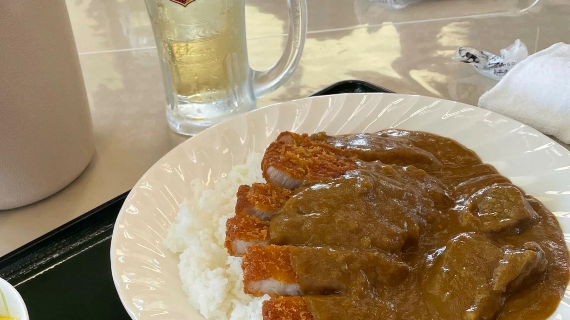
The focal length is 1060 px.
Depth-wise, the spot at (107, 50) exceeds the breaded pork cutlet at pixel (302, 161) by 26.9 cm.
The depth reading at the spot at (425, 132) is 62.4 cm.
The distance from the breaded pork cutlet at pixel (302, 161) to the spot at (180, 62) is 13.6 cm.
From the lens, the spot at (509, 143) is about 60.1 cm away.
